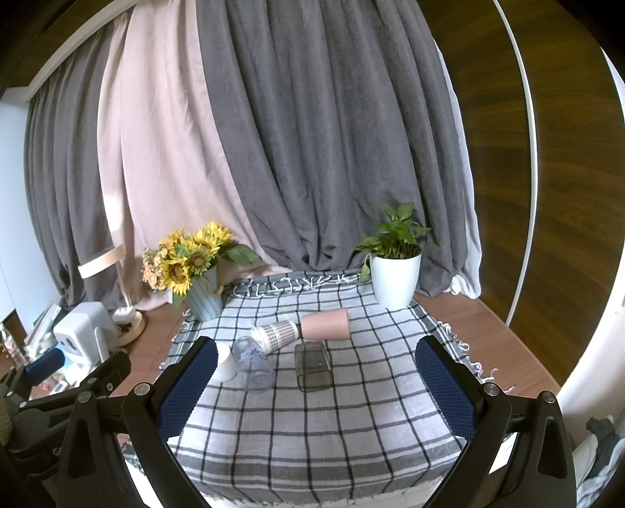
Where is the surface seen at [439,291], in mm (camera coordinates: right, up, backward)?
(376, -73, -657)

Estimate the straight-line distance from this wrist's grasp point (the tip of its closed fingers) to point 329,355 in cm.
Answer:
41.0

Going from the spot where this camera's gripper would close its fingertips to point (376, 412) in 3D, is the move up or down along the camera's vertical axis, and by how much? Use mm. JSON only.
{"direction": "down", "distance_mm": 216}

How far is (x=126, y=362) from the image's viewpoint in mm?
122

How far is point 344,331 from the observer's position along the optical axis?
518 mm

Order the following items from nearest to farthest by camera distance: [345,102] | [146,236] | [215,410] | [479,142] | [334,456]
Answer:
1. [334,456]
2. [215,410]
3. [479,142]
4. [345,102]
5. [146,236]

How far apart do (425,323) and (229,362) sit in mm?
467

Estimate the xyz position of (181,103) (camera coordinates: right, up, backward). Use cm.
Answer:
(-38.5, 46.9, -48.7)

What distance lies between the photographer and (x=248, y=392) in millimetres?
422

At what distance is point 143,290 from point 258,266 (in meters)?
0.493

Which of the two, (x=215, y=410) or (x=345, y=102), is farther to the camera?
(x=345, y=102)

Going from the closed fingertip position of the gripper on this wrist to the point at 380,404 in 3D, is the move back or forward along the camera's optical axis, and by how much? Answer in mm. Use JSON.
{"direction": "forward", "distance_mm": 239}

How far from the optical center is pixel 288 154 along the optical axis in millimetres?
606

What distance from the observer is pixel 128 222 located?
65.7 centimetres

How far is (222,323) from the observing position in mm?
651

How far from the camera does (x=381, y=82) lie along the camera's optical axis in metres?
0.480

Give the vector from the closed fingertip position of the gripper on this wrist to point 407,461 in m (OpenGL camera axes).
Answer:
(0.138, -0.256, -0.125)

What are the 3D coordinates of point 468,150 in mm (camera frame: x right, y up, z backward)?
(446, 340, -533)

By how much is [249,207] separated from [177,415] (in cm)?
71.9

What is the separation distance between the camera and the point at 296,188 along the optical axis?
654mm

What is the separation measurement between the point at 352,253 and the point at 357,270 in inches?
3.00

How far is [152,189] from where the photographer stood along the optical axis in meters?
0.594

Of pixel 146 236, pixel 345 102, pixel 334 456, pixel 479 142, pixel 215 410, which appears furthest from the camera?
pixel 146 236

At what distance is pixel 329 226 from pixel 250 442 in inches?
22.57

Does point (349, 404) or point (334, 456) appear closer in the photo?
point (334, 456)

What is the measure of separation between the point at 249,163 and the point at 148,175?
0.338 metres

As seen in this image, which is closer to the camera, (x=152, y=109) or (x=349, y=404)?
(x=349, y=404)
